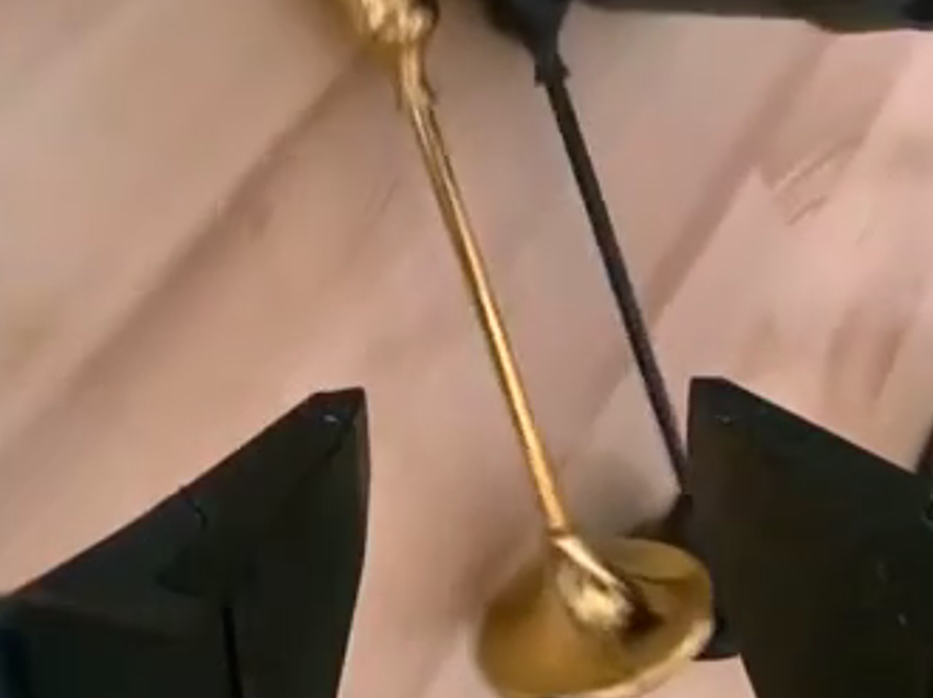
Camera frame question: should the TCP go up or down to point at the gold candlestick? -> Down
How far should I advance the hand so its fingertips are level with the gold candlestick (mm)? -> 111 mm
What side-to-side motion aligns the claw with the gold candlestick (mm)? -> Right: 31 mm
